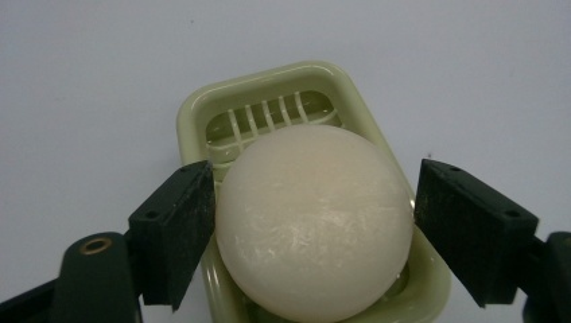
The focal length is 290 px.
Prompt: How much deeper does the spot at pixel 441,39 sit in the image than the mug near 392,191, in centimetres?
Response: no mug visible

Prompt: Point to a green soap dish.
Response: 270,90

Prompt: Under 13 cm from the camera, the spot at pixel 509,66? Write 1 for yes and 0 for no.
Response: 0

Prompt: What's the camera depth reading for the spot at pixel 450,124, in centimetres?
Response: roughly 16.3 cm

